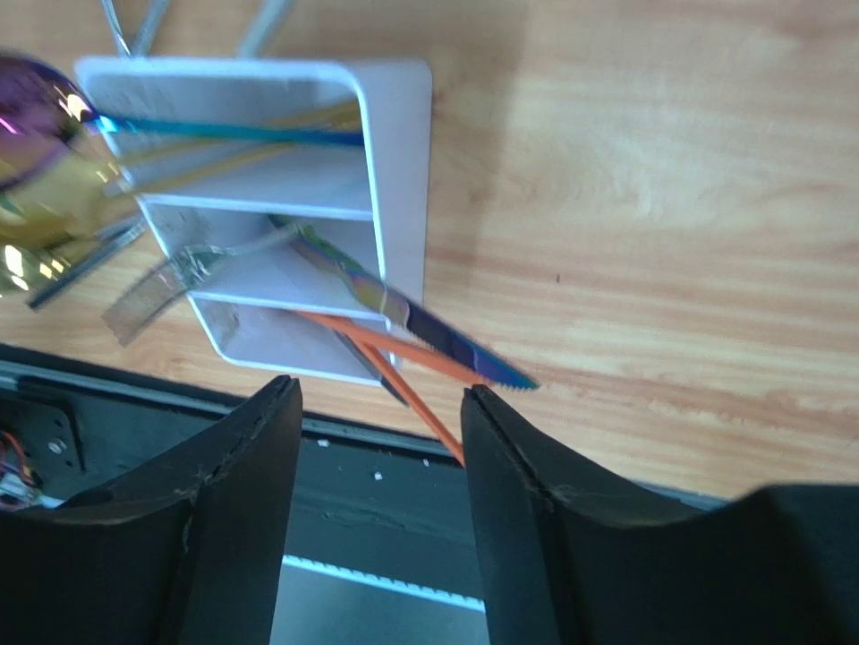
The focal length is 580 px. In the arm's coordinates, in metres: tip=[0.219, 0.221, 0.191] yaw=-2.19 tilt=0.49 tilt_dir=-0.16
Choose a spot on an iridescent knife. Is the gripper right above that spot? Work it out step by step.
Iridescent knife: pixel (375, 294)
Spot straight below the gripper: (461, 210)
Error right in the picture ≈ -0.023 m
Error up in the picture ≈ -0.012 m
Picture right, in the arm's axes = (cos(yaw), sin(yaw)) = (cos(-2.19), sin(-2.19)) = (-0.580, -0.814)
Picture up, in the arm's axes = (-sin(yaw), cos(yaw)) = (0.814, -0.580)
Move = error right * picture right + error up * picture up = -0.023 * (-0.580, -0.814) + (-0.012) * (0.814, -0.580) = (0.004, 0.026) m
New position = tip + move = (0.219, 0.221) + (0.004, 0.026) = (0.223, 0.247) m
Length of the move = sqrt(0.004^2 + 0.026^2) = 0.026 m
Lined up (within 0.02 m)? 0.026 >= 0.02, so no
